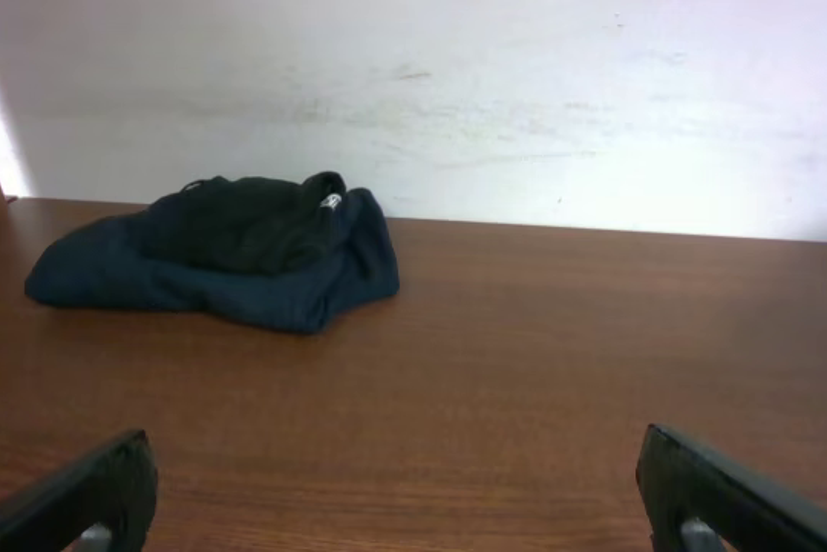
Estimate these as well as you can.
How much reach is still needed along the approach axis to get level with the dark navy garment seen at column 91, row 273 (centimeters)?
approximately 29.9 cm
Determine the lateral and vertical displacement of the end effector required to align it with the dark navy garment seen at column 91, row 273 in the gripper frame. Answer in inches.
left: 10.2 in, then down: 4.2 in
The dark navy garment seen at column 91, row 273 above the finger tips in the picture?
yes
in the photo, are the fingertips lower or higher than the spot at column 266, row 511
higher
